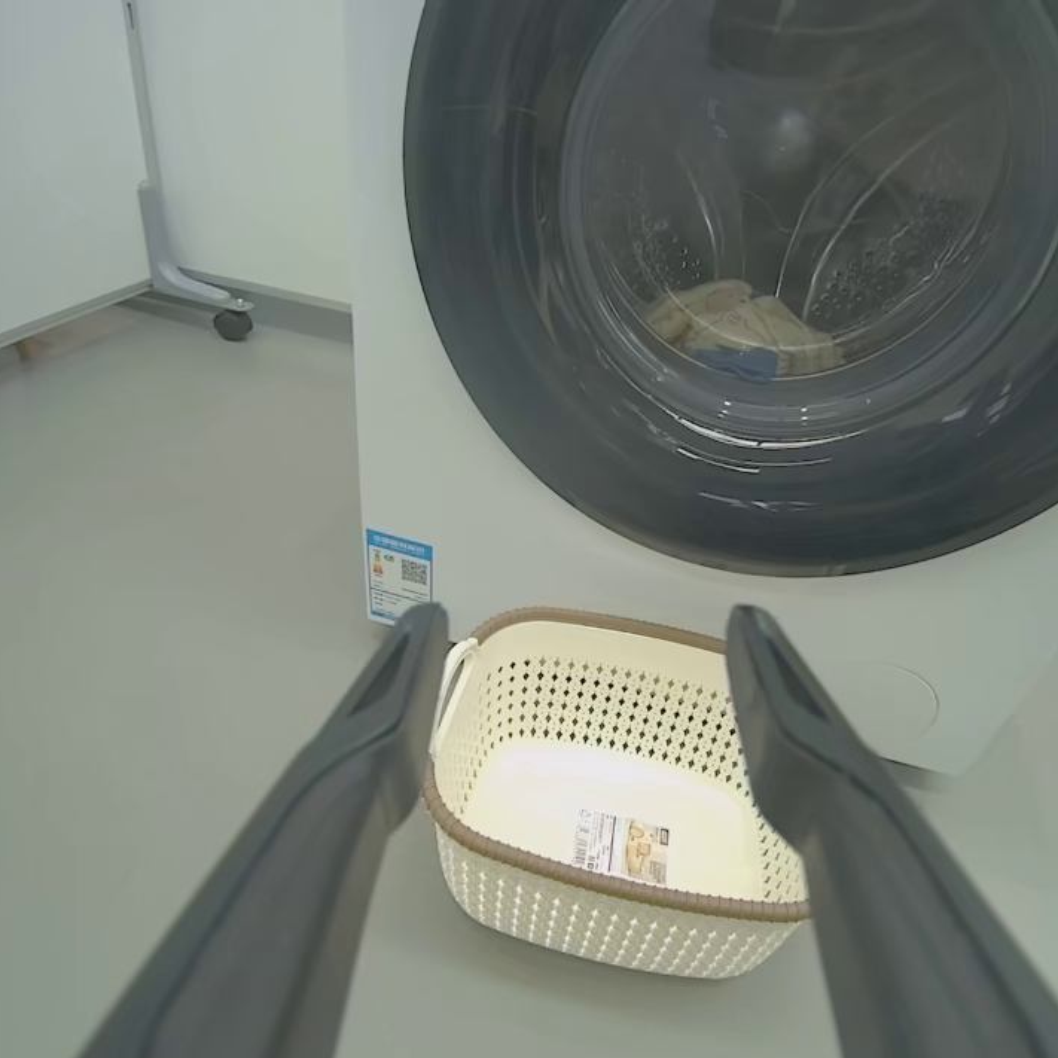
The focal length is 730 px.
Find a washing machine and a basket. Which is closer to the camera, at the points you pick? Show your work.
Washing machine: at (813, 258), depth ~ 47.3 cm
Basket: at (548, 831), depth ~ 57.0 cm
Compare the depths: 47.3 < 57.0
Closer: washing machine
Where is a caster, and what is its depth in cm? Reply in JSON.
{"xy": [231, 322], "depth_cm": 127.4}
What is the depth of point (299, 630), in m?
0.726
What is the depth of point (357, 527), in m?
0.880
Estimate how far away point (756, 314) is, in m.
0.505
